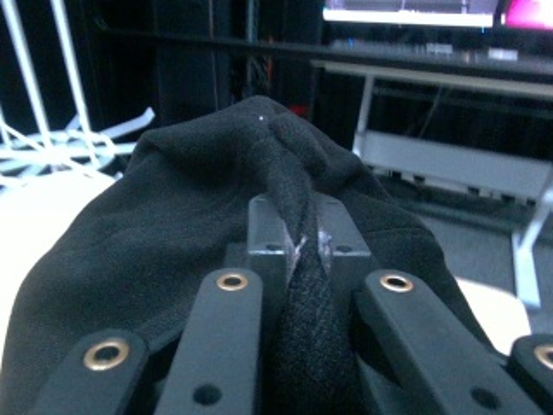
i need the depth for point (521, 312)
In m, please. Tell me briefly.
Depth: 0.48 metres.

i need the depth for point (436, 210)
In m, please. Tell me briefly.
Depth: 1.97 metres.

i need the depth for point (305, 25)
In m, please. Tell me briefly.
Depth: 1.58 metres.

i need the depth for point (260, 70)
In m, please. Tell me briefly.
Depth: 1.73 metres.

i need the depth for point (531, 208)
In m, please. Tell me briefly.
Depth: 2.05 metres.

